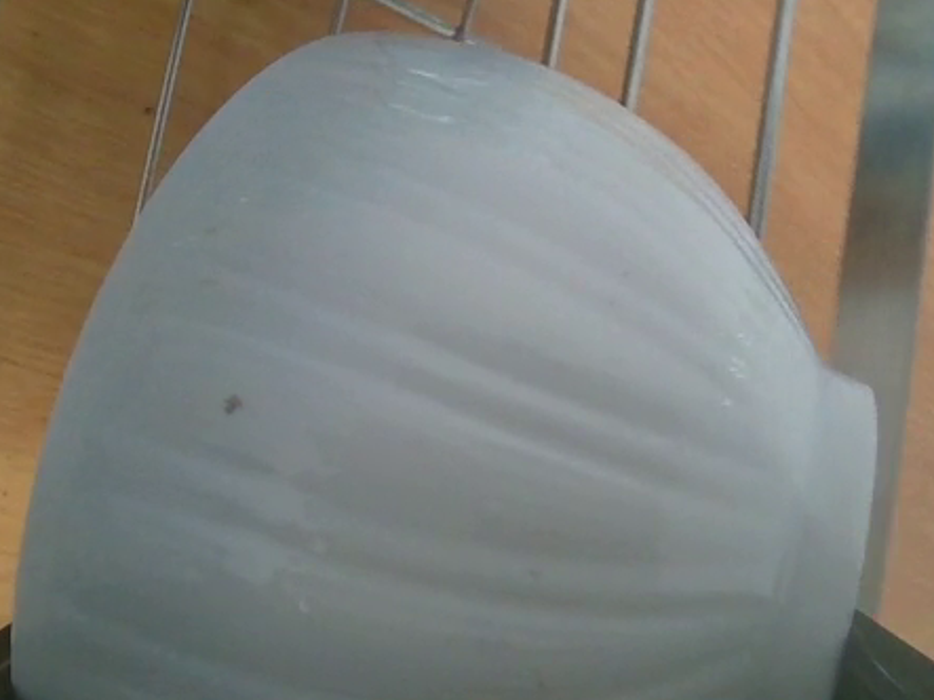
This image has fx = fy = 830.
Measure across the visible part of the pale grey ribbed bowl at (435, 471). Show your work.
True span ≈ 8.1 cm
Edge pixels: (47, 441), (873, 441)
Span in the image = 873 − 47 = 826 px
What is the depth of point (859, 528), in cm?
8.2
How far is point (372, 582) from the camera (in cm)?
6.6
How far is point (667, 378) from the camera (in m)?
0.07
